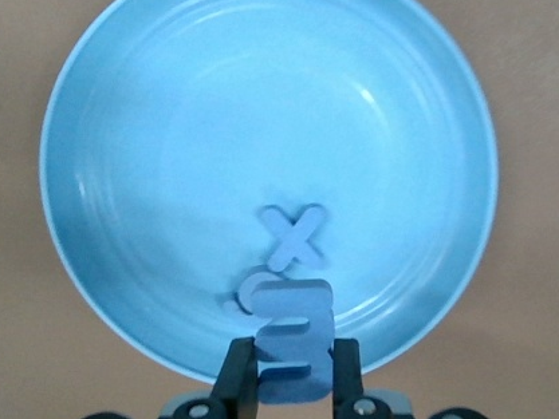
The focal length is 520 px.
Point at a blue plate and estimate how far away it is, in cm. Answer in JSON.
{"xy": [255, 79], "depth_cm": 24.3}
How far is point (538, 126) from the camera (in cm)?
25.2
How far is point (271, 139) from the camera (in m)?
0.25
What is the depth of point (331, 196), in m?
0.25
